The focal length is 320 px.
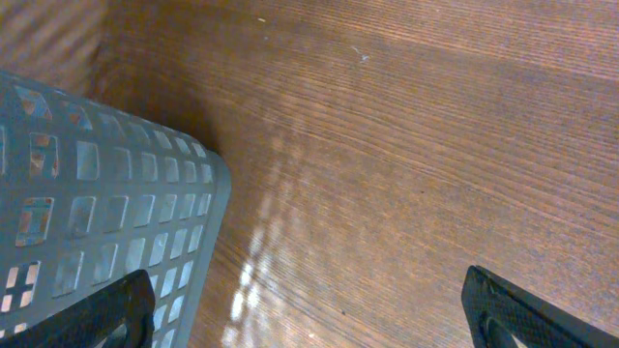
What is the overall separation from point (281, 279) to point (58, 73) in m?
0.502

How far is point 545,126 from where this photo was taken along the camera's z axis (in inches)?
9.15

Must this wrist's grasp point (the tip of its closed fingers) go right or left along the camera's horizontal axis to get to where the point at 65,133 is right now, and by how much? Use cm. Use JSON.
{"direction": "left", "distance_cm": 13.2}

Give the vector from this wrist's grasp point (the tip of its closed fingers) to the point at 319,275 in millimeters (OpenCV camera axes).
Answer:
(10, 63, 204)

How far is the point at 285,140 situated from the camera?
1.062 ft

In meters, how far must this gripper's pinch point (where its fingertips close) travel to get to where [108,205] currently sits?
0.163

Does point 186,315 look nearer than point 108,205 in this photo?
No

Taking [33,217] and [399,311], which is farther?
[399,311]

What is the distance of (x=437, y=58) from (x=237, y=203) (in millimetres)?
242

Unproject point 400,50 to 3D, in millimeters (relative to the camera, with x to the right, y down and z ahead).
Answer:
(81, -111, 280)

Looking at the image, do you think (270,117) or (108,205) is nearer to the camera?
(108,205)

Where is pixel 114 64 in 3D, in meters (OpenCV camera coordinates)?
(-0.281, -0.159, 0.445)

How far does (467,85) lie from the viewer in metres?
0.256

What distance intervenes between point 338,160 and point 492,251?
14.7cm

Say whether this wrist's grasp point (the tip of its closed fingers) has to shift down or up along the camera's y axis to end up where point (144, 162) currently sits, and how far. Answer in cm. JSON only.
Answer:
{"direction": "up", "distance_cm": 4.2}

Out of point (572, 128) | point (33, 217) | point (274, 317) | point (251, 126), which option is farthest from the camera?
point (251, 126)

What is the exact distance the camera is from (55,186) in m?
0.163

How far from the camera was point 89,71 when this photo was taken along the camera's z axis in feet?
1.537

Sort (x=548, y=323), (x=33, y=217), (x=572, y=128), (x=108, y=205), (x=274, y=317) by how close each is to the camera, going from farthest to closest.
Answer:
1. (x=274, y=317)
2. (x=572, y=128)
3. (x=108, y=205)
4. (x=33, y=217)
5. (x=548, y=323)

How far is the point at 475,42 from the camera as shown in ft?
0.837

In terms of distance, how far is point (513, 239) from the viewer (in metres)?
0.237

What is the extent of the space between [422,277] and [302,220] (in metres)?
0.120

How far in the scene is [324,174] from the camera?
0.304 metres

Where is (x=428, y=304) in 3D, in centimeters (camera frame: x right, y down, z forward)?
(9.8, 10.8, 25.8)

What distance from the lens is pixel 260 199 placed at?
332 millimetres

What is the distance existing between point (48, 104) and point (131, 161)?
0.179ft

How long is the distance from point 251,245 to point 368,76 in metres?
0.206
